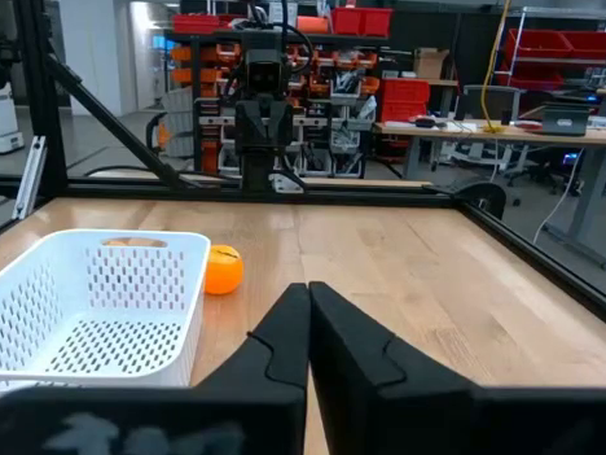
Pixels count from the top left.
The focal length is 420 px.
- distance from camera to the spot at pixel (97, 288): 37 centimeters.
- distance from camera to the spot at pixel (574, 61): 391 centimeters.
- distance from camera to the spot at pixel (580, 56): 390 centimeters.
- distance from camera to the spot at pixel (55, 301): 34 centimeters.
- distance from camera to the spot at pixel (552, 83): 398 centimeters.
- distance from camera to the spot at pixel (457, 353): 38 centimeters.
